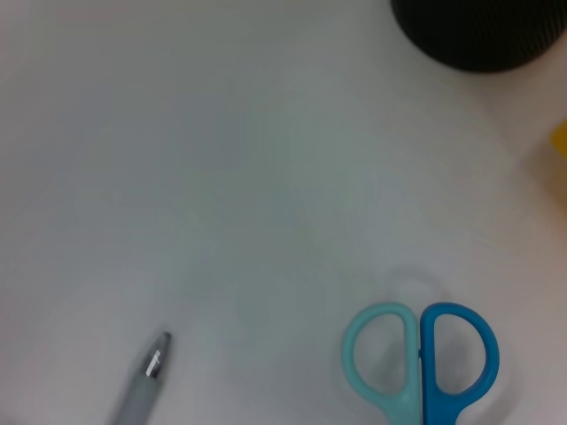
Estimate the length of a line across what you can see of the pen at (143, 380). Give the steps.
True size ≈ 1.1 cm
Edge pixels: (134, 376), (159, 388)
Size in pixels = √((159 - 134)² + (388 - 376)²) = 28 px
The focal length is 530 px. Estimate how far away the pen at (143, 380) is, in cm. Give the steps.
Distance = focal length × true size / size in pixels = 530 × 1.1 / 28 = 20.8 cm
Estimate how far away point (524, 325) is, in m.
0.210
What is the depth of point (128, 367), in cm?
21.3
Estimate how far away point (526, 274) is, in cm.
21.4
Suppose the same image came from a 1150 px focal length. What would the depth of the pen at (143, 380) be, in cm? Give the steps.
Distance = focal length × true size / size in pixels = 1150 × 1.1 / 28 = 45.2 cm
